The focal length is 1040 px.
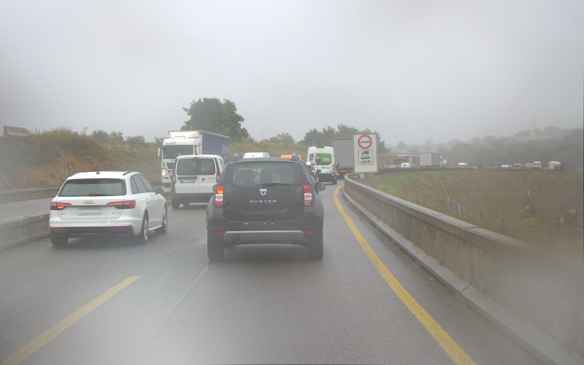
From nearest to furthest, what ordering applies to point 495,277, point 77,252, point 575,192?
1. point 575,192
2. point 495,277
3. point 77,252

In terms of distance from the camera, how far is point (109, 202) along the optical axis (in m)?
18.9

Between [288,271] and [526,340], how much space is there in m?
7.40

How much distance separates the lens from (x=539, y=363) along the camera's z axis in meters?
7.38

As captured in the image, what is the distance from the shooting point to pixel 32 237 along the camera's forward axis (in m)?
18.7

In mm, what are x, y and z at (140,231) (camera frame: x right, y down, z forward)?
(-2718, 946, 18962)

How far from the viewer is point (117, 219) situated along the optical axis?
1887 centimetres

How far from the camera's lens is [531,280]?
8483 mm

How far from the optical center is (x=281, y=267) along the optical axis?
1539 centimetres

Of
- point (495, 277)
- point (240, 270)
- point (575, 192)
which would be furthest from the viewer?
point (240, 270)

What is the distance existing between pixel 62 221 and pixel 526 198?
11896mm

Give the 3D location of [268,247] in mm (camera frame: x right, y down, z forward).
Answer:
(-316, 1006, 15386)

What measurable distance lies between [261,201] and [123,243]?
14.2ft

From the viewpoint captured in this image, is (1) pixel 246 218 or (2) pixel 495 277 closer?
(2) pixel 495 277

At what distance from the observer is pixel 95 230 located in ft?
61.8

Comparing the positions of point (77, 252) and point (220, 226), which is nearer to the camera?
point (220, 226)

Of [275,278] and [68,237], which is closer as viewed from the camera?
[275,278]

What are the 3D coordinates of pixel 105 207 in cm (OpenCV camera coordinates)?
(-334, 51, 1886)

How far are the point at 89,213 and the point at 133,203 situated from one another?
80cm

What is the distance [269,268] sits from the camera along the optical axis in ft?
50.3

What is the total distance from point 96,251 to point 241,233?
4.37 m

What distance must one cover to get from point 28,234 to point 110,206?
2.34 meters

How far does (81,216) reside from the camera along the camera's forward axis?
18838mm
